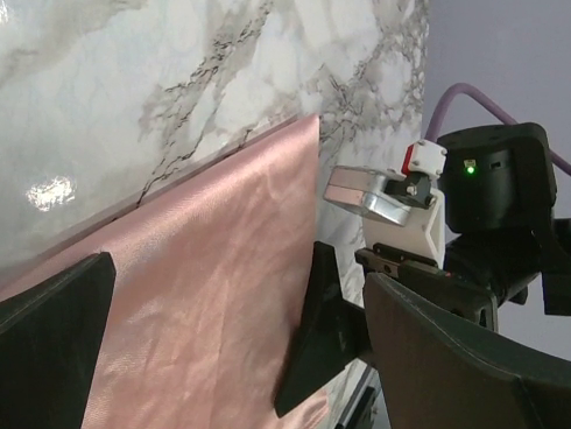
1. Distance from camera to the spot at [82, 379]: does it exceed 11 in? Reply YES or NO.
NO.
2. If I drew a straight line from the spot at [389, 365] to the spot at [82, 379], how long would it be, in inches? Answer in a sentence.
The distance separating the spot at [389, 365] and the spot at [82, 379] is roughly 3.3 in.
3. Work out whether the spot at [117, 237] or the spot at [184, 338] is the more distant one. Answer in a sentence.
Comparing the spot at [117, 237] with the spot at [184, 338], the object at greater depth is the spot at [184, 338].
4. At what distance from the camera does the spot at [389, 365] appear, in inches? Answer in a sentence.
The spot at [389, 365] has a depth from the camera of 4.8 in.
5. Let me know the depth of the spot at [230, 118]. [inches] Answer in a sentence.
The spot at [230, 118] is at a depth of 8.7 in.
6. What is the depth value of the spot at [99, 340], in inches? Answer in a sentence.
The range from the camera to the spot at [99, 340] is 5.4 in.
7. Can you estimate how far the spot at [310, 176] is from the spot at [230, 118], in inches? Answer in a sentence.
The straight-line distance between the spot at [230, 118] and the spot at [310, 176] is 3.7 in.
8. Distance of the spot at [310, 176] from camera < 17 in? Reply YES or NO.
YES.
